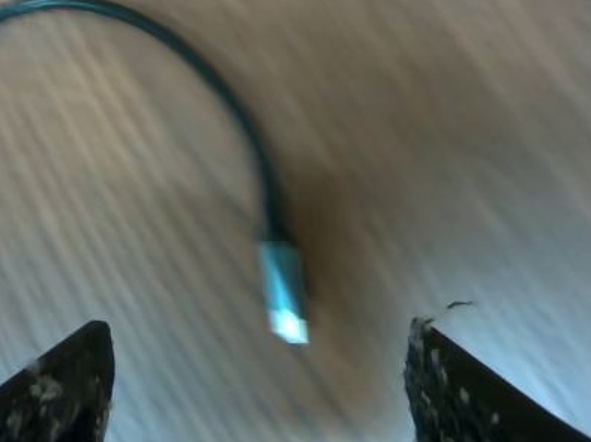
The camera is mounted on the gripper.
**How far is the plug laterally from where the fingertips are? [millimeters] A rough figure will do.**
6 millimeters to the right.

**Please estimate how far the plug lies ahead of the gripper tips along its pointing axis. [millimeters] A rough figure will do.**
47 millimeters.

